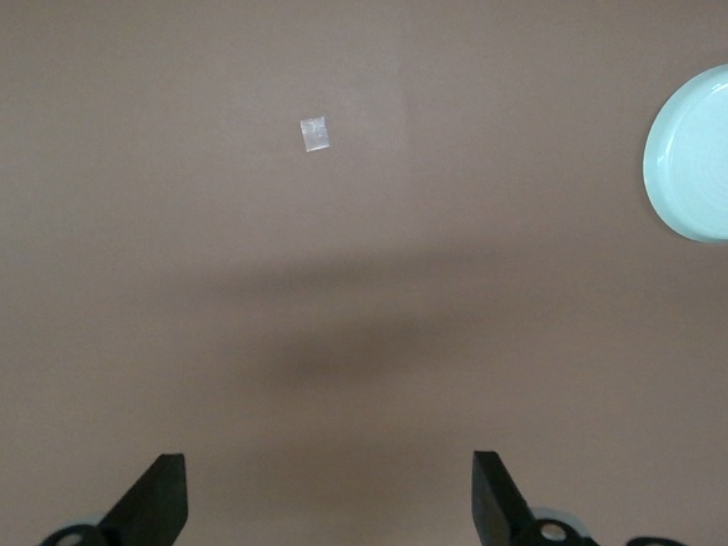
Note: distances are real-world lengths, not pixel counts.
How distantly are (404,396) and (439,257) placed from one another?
0.524 ft

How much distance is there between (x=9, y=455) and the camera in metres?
0.534

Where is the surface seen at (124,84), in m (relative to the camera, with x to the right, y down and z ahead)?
(-0.232, -0.182, 0.467)

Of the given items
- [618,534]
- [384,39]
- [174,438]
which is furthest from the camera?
[618,534]

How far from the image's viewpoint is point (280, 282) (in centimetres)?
50.8

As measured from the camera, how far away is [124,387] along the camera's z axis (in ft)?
1.721

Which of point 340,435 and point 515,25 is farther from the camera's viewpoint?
point 340,435

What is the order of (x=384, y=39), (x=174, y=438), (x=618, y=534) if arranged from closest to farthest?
(x=384, y=39) → (x=174, y=438) → (x=618, y=534)

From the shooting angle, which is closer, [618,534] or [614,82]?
[614,82]

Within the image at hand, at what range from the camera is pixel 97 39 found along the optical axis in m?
0.458

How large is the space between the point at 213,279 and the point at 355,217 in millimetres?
161

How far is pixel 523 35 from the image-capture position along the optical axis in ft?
1.550

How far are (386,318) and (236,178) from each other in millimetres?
212

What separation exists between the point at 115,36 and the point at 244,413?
403mm

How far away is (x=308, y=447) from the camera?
21.50 inches

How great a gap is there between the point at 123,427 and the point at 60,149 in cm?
30.2

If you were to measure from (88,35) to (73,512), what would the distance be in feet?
1.698

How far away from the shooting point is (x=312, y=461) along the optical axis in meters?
0.550

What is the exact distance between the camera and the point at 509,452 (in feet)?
1.827

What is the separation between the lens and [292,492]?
0.556m

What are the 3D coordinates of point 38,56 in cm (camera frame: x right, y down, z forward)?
(-31.1, -20.6, 45.9)

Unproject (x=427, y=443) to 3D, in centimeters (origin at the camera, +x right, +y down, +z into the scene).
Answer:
(7.3, 19.5, 55.1)

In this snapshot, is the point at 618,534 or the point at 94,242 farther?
the point at 618,534
